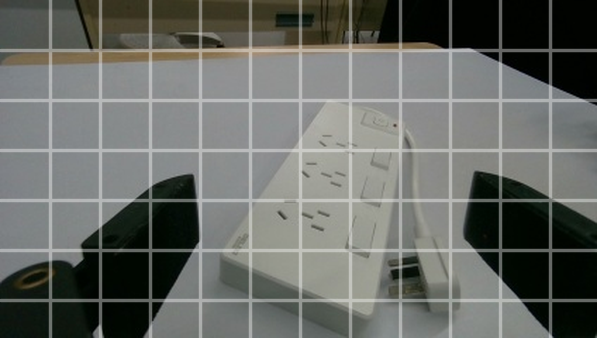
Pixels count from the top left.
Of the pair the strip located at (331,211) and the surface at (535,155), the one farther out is the surface at (535,155).
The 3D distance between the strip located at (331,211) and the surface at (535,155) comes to 28.7 centimeters.
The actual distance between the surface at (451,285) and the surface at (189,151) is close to 21.8 centimeters.
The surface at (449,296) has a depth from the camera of 16.4 centimeters.
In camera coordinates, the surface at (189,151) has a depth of 26.4 centimeters.
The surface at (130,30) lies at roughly 127.9 centimeters from the camera.
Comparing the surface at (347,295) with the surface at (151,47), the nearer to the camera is the surface at (347,295).
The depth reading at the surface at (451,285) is 16.1 centimeters.
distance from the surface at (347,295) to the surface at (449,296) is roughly 5.8 centimeters
